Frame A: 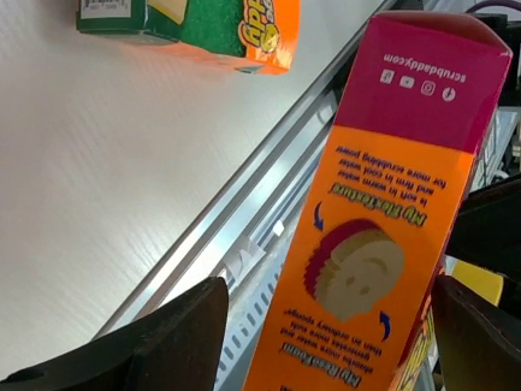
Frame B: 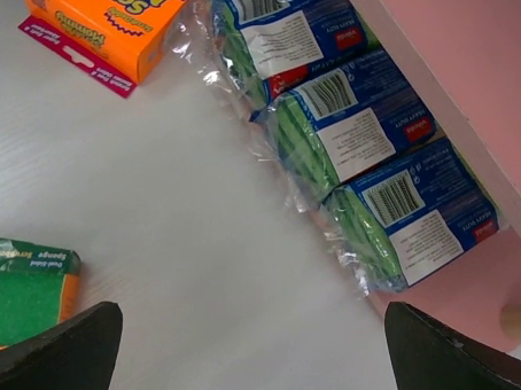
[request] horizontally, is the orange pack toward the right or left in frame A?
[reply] right
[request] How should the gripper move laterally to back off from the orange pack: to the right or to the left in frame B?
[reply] right
